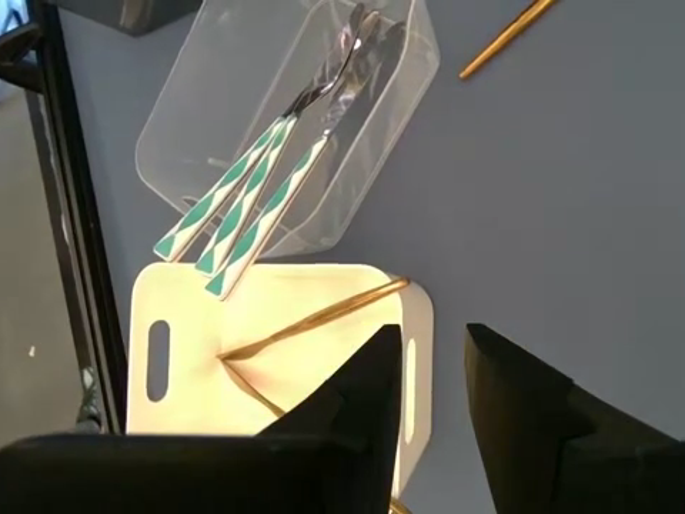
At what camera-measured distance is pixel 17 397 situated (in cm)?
195.4

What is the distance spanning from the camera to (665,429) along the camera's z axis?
0.242 meters

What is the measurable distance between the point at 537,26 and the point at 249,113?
0.224m

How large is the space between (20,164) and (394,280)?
2244 millimetres

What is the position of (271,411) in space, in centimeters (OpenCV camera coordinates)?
(-4.8, 10.8, 32.6)

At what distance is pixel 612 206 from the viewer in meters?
0.260

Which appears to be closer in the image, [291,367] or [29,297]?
[291,367]

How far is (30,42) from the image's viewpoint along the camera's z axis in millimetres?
490

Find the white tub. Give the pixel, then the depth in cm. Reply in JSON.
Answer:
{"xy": [186, 343], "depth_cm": 35.5}

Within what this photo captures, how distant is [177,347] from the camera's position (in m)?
0.348

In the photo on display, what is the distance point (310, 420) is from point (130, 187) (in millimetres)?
441

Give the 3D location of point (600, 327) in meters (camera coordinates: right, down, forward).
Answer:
(0.153, 0.042, 0.260)

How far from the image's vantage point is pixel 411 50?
0.901 ft

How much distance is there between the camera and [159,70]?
44.0cm

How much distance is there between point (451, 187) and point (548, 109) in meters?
0.078

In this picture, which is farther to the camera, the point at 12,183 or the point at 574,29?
the point at 12,183

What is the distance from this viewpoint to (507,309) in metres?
0.286

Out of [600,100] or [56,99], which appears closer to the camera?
[600,100]
